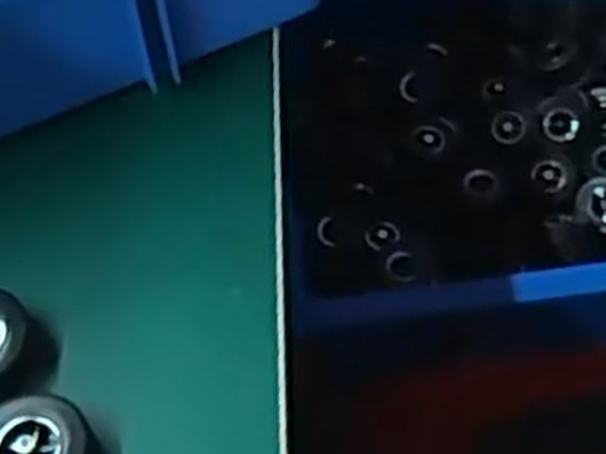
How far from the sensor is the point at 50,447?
0.344 metres

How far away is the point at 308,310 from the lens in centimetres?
57.2

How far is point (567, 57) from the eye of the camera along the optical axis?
0.758 m

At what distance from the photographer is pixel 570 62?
0.757 m

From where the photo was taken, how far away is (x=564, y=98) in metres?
0.735

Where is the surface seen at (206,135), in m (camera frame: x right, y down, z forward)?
(-0.037, -0.035, 0.419)

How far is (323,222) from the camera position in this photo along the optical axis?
68.9cm

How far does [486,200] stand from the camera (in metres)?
0.683

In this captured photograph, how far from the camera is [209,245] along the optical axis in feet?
1.306

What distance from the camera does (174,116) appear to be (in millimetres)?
423

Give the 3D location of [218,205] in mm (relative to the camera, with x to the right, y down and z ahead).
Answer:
(-31, -8, 406)
